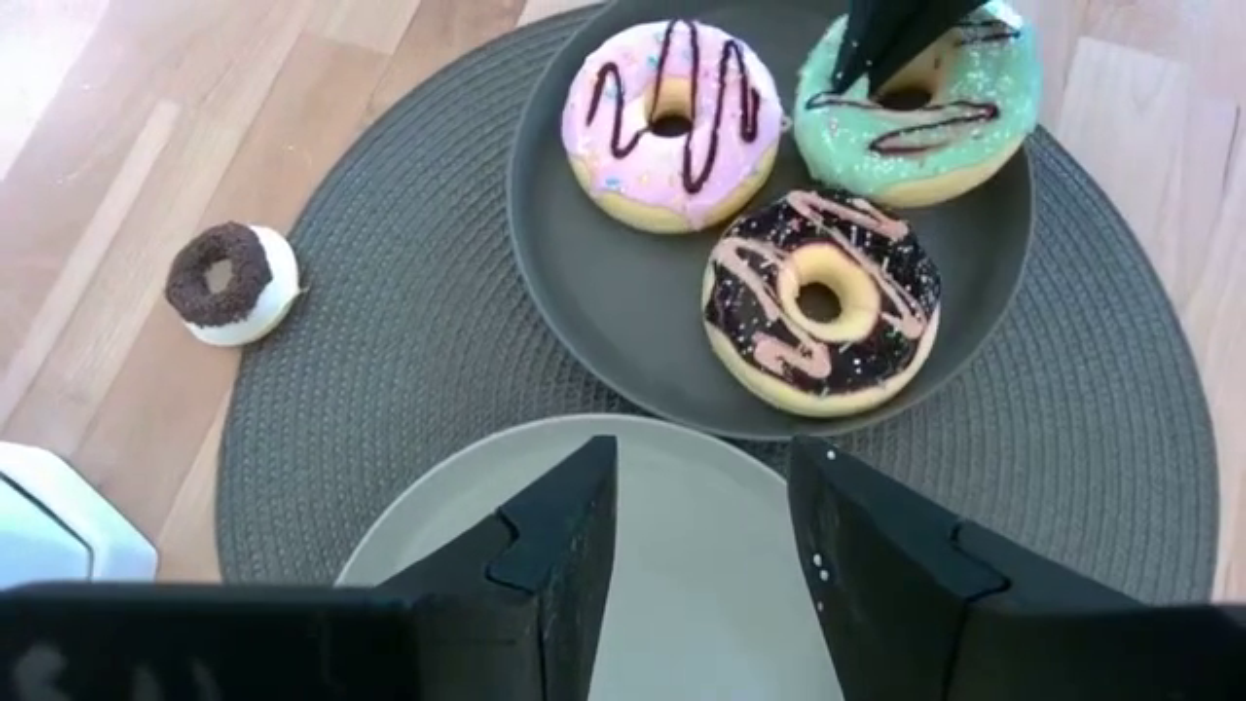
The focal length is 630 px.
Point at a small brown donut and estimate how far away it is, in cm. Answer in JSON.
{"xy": [230, 283], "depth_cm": 23.1}
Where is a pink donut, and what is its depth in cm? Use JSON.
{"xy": [672, 121], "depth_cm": 24.0}
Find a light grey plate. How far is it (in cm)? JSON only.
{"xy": [672, 587], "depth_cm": 21.7}
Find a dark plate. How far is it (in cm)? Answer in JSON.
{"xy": [586, 293], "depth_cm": 24.0}
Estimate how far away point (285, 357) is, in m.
0.244
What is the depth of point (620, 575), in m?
0.218
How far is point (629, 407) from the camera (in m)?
0.235
